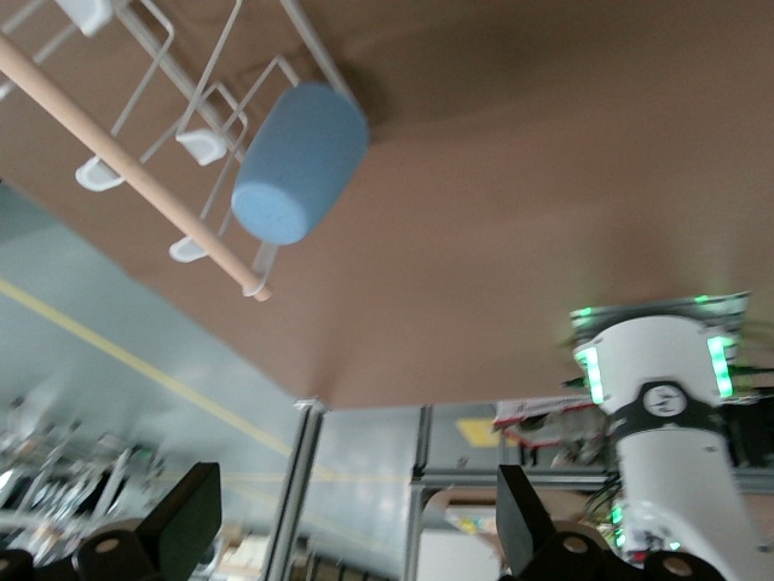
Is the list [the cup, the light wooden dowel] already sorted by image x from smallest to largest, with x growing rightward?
no
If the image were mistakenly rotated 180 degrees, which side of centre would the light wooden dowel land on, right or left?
right
